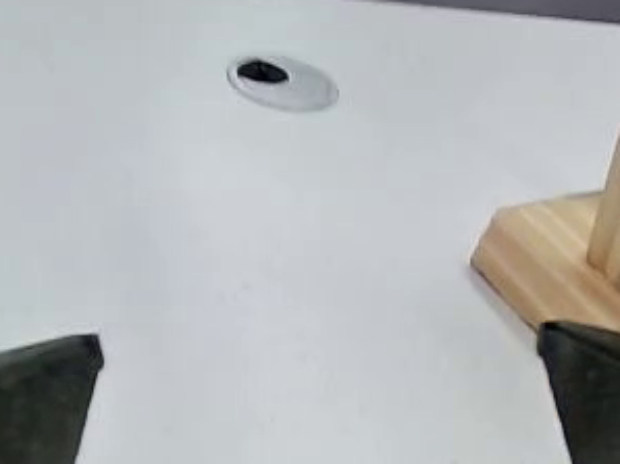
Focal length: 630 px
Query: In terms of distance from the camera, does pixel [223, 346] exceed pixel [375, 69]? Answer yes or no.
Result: no
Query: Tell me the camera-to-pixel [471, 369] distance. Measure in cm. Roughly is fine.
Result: 22 centimeters
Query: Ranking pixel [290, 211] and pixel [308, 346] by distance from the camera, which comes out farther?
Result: pixel [290, 211]
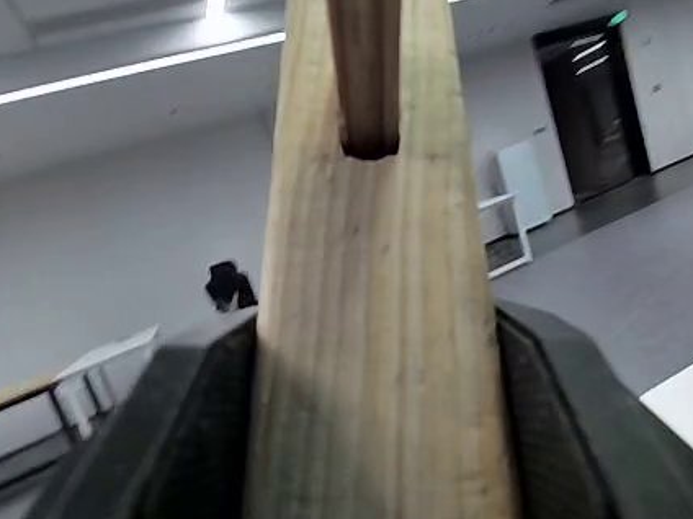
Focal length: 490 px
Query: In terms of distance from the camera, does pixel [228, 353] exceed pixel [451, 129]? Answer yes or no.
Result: no
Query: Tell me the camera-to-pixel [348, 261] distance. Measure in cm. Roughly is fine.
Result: 8 centimeters
